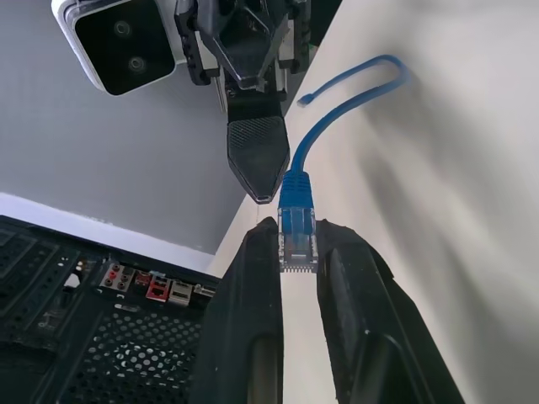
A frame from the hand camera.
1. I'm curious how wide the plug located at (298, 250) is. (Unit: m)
It measures about 0.011 m.
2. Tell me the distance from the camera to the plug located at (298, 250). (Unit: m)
Maybe 0.090 m.
